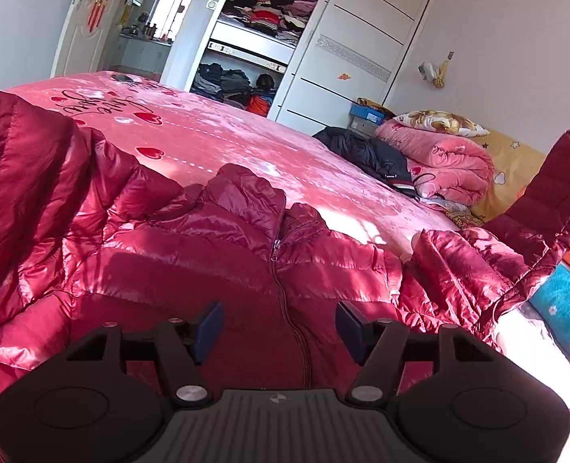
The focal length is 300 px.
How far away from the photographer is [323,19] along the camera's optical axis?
73.24 inches

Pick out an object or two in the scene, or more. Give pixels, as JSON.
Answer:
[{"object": "red puffer jacket", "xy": [234, 237]}, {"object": "bed", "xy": [226, 140]}]

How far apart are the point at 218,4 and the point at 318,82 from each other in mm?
1004

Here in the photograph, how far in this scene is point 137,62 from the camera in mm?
4358

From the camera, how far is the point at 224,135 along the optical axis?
762 millimetres

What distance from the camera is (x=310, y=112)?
2257 millimetres

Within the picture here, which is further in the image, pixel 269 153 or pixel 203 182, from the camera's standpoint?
pixel 269 153

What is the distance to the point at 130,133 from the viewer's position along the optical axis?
1.700ft

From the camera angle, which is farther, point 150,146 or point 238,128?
point 238,128

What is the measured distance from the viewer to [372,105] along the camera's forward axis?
202.2 centimetres

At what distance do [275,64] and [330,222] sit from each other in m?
2.010

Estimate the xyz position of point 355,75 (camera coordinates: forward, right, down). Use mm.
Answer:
(2128, 571, -1268)

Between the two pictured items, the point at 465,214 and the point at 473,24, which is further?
the point at 473,24

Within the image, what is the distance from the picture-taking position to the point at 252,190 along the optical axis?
1.096 ft

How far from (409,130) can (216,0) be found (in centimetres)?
172.9

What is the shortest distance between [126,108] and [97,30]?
2.093 metres

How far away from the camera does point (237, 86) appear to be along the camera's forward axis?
217.8 centimetres

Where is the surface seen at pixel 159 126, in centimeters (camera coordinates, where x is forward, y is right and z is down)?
(62.0, -29.3, -24.5)
